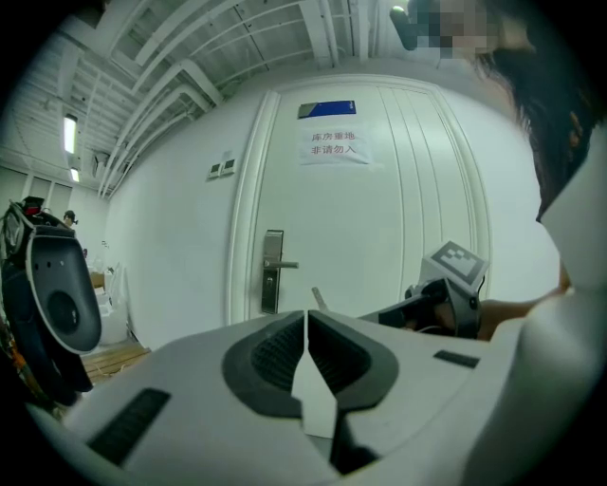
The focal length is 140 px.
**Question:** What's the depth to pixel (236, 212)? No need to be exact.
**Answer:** 57 centimetres

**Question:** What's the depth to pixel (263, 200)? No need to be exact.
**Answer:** 57 centimetres

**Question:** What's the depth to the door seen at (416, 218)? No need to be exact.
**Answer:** 42 centimetres

